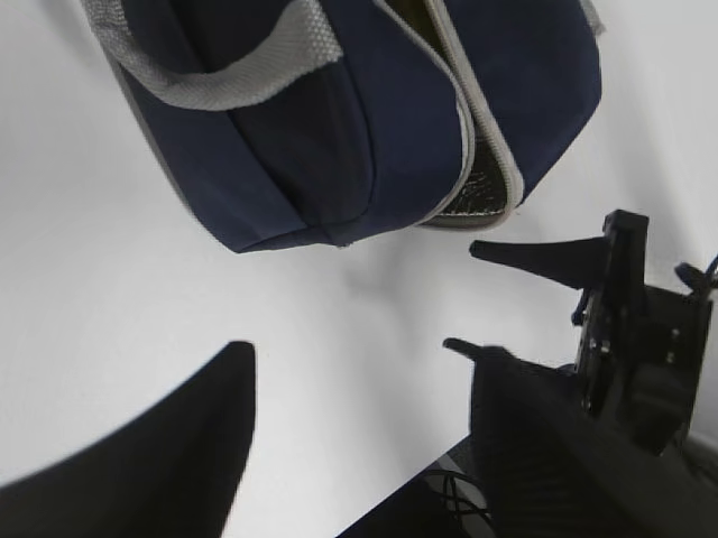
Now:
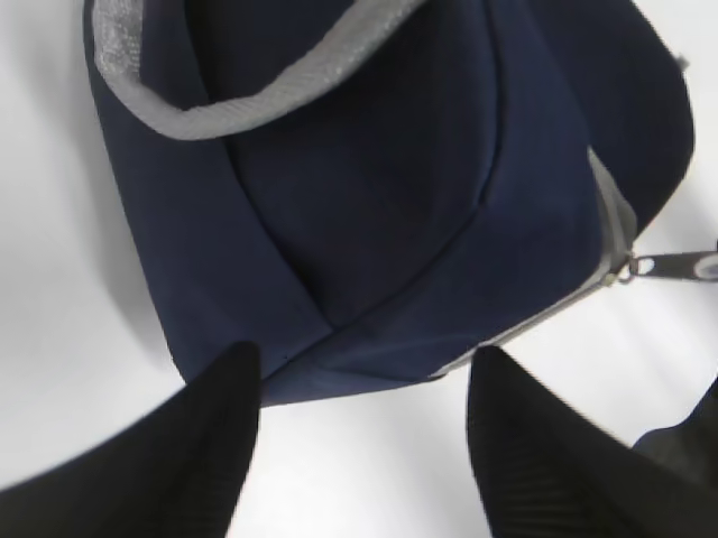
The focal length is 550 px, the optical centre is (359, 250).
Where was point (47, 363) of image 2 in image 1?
[38, 184]
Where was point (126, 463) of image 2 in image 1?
on the gripper
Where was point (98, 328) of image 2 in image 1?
[88, 163]
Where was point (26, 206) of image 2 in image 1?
[37, 35]
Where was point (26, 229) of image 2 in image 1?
[34, 56]
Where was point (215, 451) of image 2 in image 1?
on the gripper
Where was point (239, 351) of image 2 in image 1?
on the gripper
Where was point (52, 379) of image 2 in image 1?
[40, 199]
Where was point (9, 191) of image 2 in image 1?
[24, 17]
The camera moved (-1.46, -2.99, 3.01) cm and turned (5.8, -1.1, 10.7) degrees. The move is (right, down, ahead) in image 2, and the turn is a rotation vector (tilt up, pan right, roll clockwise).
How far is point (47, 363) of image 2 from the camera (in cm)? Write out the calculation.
Same point in image 1: (38, 184)
Lens distortion: small
Corrected for the turn = (38, 184) rotated by (-5.8, 1.1, -10.7) degrees = (51, 299)
Parallax in y = 299 - 363 = -64 px
Pixels from centre = 299 - 250 = 49 px
Depth = (focal length * move down - pixels from centre * move ahead) / parallax = (550 * (-2.99) - 49 * 3.01) / (-64) = (-1644.5 - 147.49) / (-64) = -1791.99 / (-64) = 28.0 cm
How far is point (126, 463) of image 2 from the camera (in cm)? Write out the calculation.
Same point in image 1: it moves with the camera, so can't triangulate
Depth: about 7.0 cm
